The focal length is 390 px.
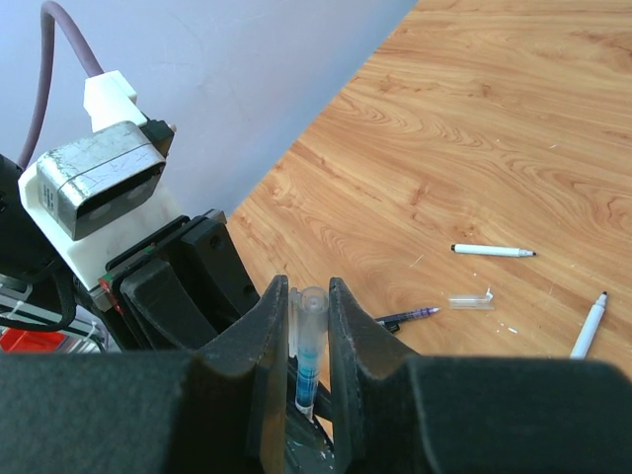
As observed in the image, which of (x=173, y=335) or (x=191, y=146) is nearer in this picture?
(x=173, y=335)

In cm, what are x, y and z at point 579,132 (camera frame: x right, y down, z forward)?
(29.6, -11.3, 42.3)

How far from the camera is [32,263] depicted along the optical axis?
20.5 centimetres

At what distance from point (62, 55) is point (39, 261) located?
0.50m

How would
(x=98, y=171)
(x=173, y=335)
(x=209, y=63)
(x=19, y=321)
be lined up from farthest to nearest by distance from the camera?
(x=209, y=63), (x=19, y=321), (x=173, y=335), (x=98, y=171)

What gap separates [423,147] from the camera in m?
0.55

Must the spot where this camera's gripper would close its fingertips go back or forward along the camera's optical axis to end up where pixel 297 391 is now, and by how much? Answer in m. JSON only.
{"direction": "forward", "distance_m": 0.032}

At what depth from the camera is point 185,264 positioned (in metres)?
0.19

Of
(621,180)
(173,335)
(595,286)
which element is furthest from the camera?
(621,180)

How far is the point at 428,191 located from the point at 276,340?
0.45 meters

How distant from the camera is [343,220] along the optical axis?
0.57 meters

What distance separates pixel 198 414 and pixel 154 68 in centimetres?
70.5

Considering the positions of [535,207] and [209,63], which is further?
[209,63]

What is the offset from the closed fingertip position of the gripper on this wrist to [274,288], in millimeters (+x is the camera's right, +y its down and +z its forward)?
(-7, -1, -21)

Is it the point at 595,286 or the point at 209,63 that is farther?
the point at 209,63

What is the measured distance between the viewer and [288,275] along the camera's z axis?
575 millimetres

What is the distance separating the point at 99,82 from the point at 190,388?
0.18m

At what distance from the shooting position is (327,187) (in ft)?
2.05

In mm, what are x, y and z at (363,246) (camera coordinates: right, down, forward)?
(68, 16, 519)

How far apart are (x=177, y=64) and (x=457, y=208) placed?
20.00 inches

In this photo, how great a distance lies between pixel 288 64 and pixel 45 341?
2.587 feet

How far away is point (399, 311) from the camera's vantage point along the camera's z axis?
0.44m

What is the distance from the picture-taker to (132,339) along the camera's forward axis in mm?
196

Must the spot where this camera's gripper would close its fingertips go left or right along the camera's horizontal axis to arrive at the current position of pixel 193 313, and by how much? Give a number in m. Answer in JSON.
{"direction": "left", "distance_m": 0.050}

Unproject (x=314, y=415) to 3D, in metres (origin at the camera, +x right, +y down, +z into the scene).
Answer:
(0.001, 0.094, 0.198)

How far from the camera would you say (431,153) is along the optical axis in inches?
20.97

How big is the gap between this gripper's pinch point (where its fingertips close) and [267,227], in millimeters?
518
